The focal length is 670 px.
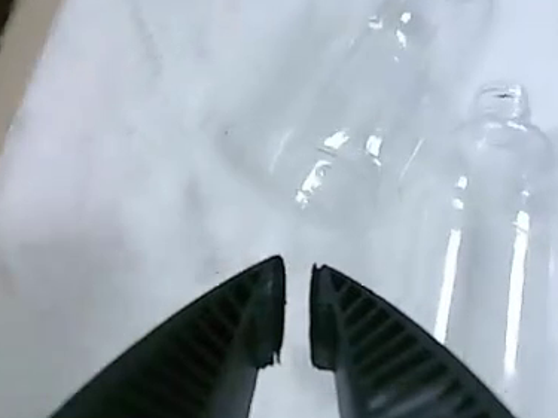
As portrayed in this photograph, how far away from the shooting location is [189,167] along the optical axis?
0.652 feet

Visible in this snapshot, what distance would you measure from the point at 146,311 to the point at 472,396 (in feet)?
0.344

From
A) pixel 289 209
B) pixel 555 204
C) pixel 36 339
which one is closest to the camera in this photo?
pixel 36 339

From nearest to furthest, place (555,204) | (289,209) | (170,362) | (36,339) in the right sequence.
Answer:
(170,362)
(36,339)
(289,209)
(555,204)

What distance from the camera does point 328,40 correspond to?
0.770 ft

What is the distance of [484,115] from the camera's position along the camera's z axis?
9.62 inches

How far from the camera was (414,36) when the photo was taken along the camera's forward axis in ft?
0.815

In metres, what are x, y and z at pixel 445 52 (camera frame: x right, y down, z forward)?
(0.063, -0.059, 0.251)

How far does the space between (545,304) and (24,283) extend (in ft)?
0.528

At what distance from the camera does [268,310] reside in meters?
0.128

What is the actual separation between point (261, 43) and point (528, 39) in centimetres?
11.7

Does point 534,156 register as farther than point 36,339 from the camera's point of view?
Yes

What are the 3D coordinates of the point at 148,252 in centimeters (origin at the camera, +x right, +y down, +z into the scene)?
(-3.5, 1.2, 18.5)

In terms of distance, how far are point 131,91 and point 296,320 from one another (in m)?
0.083

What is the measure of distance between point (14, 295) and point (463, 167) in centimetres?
14.8

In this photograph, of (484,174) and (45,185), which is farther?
(484,174)

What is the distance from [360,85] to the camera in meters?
0.231

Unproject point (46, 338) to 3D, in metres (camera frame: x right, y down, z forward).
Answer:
(-0.056, 0.032, 0.169)

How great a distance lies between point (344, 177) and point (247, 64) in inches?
1.92

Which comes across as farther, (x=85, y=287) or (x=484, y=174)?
(x=484, y=174)

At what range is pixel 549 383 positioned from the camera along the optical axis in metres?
0.210

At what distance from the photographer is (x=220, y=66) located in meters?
0.216

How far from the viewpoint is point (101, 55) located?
0.204 meters
